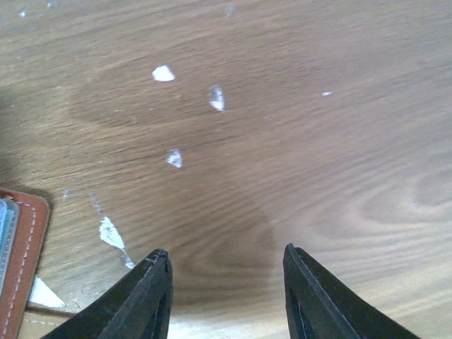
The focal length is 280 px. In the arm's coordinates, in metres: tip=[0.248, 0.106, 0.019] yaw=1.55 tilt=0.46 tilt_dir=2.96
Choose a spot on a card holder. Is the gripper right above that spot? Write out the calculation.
Card holder: pixel (33, 211)
Where the gripper would land: (226, 256)
Offset right in the image ≈ -0.069 m
Offset up in the image ≈ 0.019 m
Image right, in the arm's axes = (cos(yaw), sin(yaw)) = (cos(1.55), sin(1.55)) = (0.021, 1.000)
Image up, in the arm's axes = (-sin(yaw), cos(yaw)) = (-1.000, 0.021)
Move = offset right × image right + offset up × image up = -0.069 × (0.021, 1.000) + 0.019 × (-1.000, 0.021) = (-0.020, -0.069) m
Goal = tip + move = (0.248, 0.106) + (-0.020, -0.069) = (0.228, 0.037) m
Distance to move = √((-0.020)² + (-0.069)²) = 0.072 m
Lined up (within 0.02 m)? 0.072 ≥ 0.02, so no
